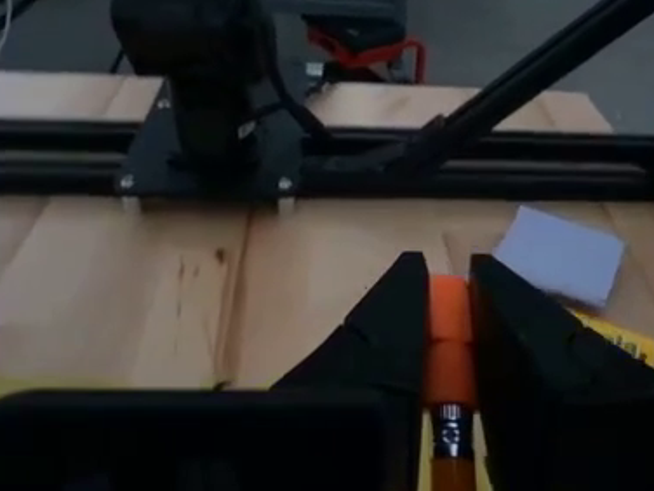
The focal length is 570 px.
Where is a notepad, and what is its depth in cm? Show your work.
Location: (559, 249)
Edge pixels: (504, 238), (616, 274)
Apparent span = √((616 - 504)² + (274 - 238)²) = 118 px
Real span ≈ 7.7 cm
Distance from the camera = focal length × real span / apparent span = 570 × 7.7 / 118 = 37.2 cm
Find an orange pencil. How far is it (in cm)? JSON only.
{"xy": [447, 328], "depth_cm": 9.5}
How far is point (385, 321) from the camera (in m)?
0.077
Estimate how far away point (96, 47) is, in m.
2.495
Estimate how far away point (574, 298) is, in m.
0.351
